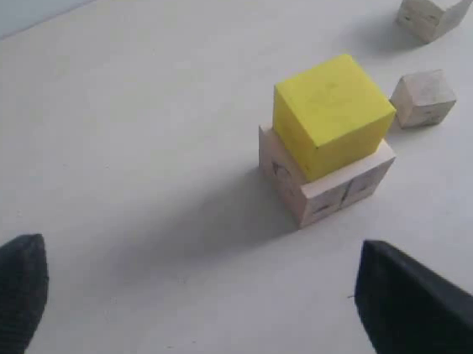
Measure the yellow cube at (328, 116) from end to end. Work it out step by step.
Actual size ≈ 8.1 cm
Endpoints: (281, 139), (381, 92)
Size in pixels = sqrt((381 - 281)^2 + (139 - 92)^2) = 110 px
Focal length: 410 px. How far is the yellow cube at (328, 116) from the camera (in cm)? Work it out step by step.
Distance = focal length * actual size / size in pixels = 410 * 8.1 / 110 = 30.2 cm
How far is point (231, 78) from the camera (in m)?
0.483
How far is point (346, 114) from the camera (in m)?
0.283
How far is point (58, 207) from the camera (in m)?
0.431
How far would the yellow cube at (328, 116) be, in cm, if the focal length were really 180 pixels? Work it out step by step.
Distance = focal length * actual size / size in pixels = 180 * 8.1 / 110 = 13.3 cm
